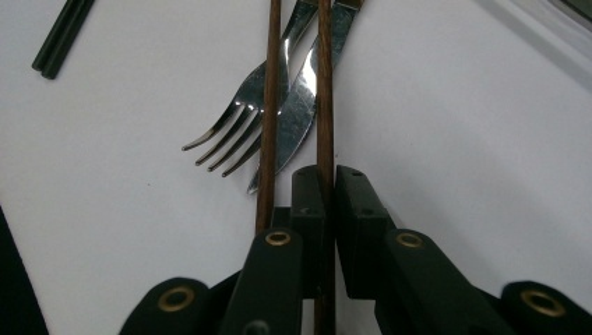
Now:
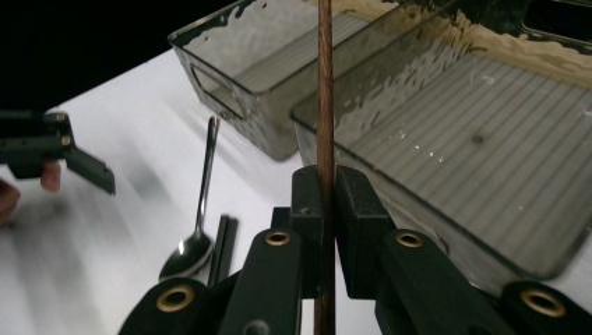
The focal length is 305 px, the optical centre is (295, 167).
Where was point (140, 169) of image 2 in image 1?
out of view
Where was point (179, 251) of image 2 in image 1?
out of view
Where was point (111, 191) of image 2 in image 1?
out of view
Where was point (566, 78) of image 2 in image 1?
out of view
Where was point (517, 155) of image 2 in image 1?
out of view
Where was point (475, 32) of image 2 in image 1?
out of view
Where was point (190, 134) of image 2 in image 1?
out of view
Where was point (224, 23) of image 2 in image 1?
out of view
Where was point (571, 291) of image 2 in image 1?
out of view
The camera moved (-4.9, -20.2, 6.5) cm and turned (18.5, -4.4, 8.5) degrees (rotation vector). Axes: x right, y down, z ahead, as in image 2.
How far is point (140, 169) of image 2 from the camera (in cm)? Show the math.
In image 1: out of view, so can't triangulate
Depth by eye ≈ 29.4 cm
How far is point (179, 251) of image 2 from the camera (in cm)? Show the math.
In image 1: out of view, so can't triangulate
Depth by eye ≈ 22.5 cm
